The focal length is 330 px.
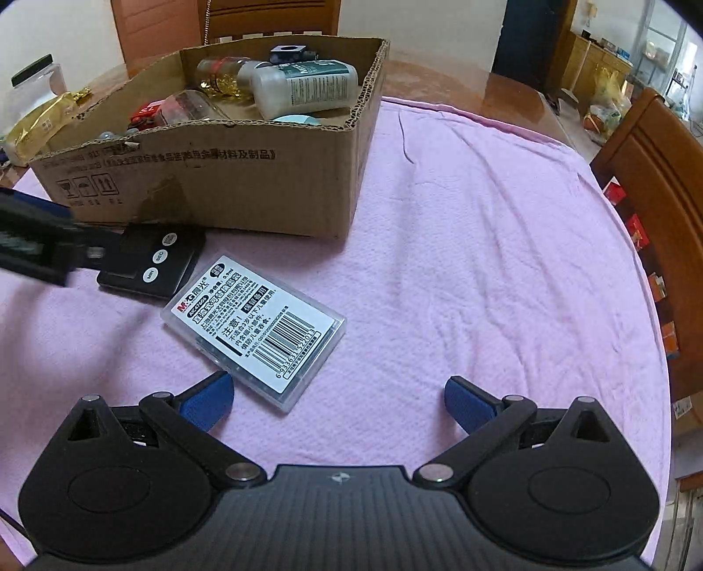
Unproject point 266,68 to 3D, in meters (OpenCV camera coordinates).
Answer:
(-0.064, -0.199, 0.224)

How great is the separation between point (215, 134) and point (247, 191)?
3.8 cm

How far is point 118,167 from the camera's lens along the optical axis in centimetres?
15.1

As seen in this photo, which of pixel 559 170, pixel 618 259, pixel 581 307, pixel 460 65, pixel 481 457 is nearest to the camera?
pixel 481 457

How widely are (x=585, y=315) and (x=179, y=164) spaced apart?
25.9 centimetres

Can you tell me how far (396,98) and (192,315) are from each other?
12.05 inches

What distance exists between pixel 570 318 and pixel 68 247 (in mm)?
251

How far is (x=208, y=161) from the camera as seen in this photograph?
14.7 centimetres

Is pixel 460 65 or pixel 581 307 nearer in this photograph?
pixel 581 307

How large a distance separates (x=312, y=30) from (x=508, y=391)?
2.850ft

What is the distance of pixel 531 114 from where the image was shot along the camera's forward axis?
0.339 metres

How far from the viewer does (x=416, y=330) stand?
16.5 cm

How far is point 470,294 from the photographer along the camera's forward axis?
176 mm

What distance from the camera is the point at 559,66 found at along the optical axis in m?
2.153

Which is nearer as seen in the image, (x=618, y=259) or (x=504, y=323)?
(x=504, y=323)

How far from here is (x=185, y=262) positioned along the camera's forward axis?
172 millimetres

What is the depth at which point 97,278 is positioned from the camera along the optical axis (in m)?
0.166

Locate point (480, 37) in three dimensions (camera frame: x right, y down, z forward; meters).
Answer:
(0.801, -1.520, 1.290)

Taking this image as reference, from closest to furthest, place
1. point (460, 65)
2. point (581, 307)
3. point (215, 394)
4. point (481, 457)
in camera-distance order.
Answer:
point (481, 457), point (215, 394), point (581, 307), point (460, 65)

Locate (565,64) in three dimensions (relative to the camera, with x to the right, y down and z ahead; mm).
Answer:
(2265, -2396, 2041)

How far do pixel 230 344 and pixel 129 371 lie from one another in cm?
6.4

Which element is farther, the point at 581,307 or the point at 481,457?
the point at 581,307

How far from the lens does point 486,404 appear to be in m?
0.097
